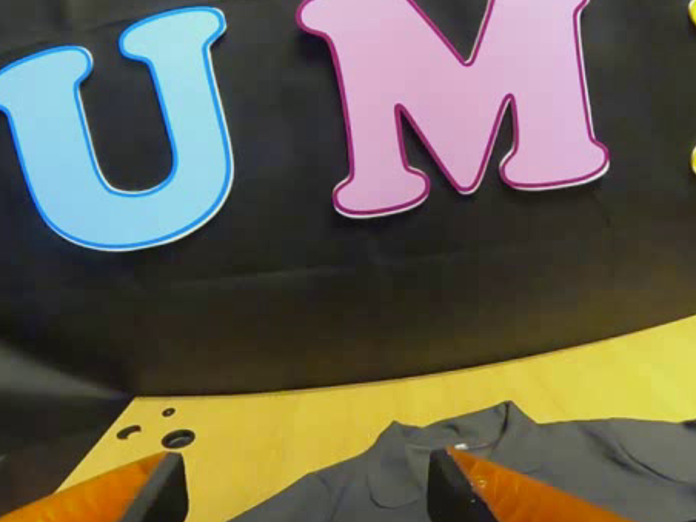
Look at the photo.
(1) How far is the yellow bench at (276, 436) located from point (208, 379)? Tell me briefly.
Solution: The Euclidean distance from the yellow bench at (276, 436) to point (208, 379) measures 16.1 centimetres.
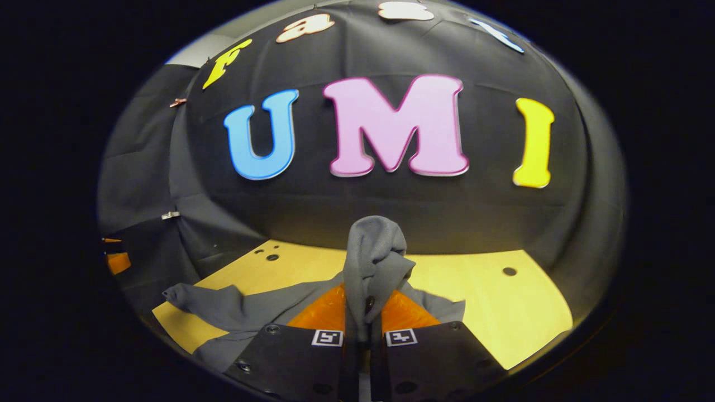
(2) How far is the grey garment at (373, 254) located from point (303, 207)? Tell me briefly.
Solution: The Euclidean distance from the grey garment at (373, 254) to point (303, 207) measures 48.1 centimetres.
